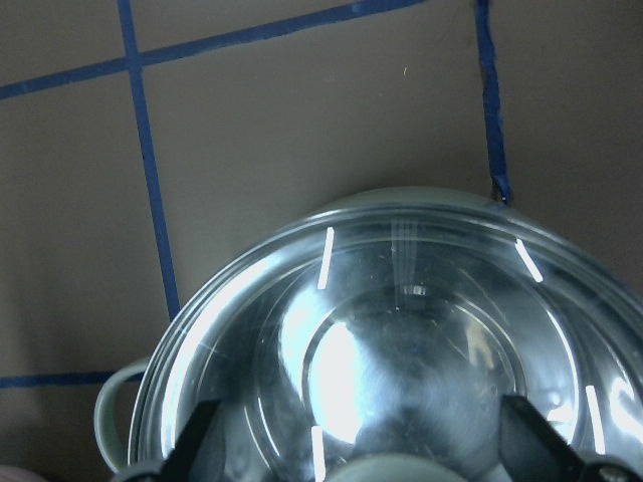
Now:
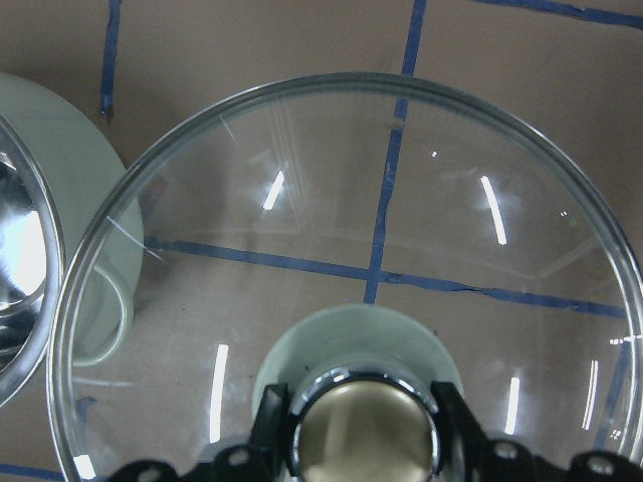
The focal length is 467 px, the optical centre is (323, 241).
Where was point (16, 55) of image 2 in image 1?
[376, 162]
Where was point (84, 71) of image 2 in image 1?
[464, 155]
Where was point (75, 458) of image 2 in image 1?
out of view
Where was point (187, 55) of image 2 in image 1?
[599, 94]
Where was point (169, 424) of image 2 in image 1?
out of view
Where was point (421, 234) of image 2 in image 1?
out of view
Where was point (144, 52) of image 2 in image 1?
[538, 109]
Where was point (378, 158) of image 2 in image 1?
out of view
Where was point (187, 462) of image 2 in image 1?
out of view
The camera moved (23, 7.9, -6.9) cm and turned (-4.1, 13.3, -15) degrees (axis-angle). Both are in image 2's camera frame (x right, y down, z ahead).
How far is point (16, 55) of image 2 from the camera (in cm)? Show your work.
In image 1: (376, 162)
Lens distortion: small
Without the rotation = (376, 162) rotated by (4.1, -13.3, 15) degrees = (292, 130)
Shift in x = 292 - 16 = 276 px
Pixels from centre = 292 - 323 = -31 px
Depth = (focal length * move right - pixels from centre * move ahead) / shift = (467 * 23 - (-31) * (-6.9)) / 276 = (10741 - 213.9) / 276 = 10527.1 / 276 = 38.1 cm
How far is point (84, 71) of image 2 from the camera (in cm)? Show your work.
In image 1: (464, 155)
Lens distortion: small
Without the rotation = (464, 155) rotated by (4.1, -13.3, 15) degrees = (375, 150)
Shift in x = 375 - 84 = 291 px
Pixels from centre = 375 - 323 = 52 px
Depth = (focal length * move right - pixels from centre * move ahead) / shift = (467 * 23 - 52 * (-6.9)) / 291 = (10741 - (-358.8)) / 291 = 11099.8 / 291 = 38.1 cm
